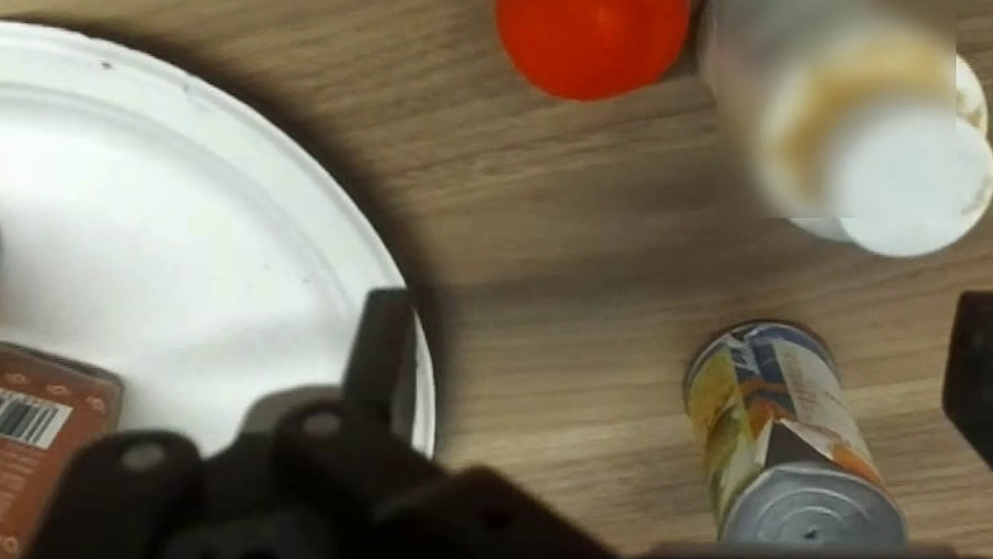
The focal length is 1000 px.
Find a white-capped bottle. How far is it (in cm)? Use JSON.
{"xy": [853, 111], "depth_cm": 16.9}
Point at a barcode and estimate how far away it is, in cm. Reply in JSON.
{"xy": [11, 415], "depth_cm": 26.9}
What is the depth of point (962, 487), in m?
0.311
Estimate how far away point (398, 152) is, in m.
0.267
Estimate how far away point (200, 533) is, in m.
0.105
